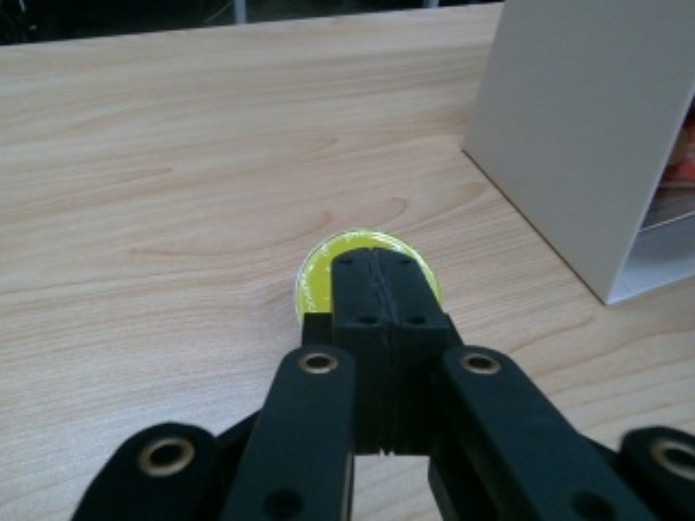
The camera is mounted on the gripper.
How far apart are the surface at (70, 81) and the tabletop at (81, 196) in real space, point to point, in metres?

About 0.123 metres

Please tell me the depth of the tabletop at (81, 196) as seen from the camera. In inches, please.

About 9.3 inches

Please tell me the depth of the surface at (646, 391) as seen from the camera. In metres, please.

About 0.193 metres

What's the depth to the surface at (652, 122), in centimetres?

About 17.7 centimetres

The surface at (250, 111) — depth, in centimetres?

About 30.0 centimetres

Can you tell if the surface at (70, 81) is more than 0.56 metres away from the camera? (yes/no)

No

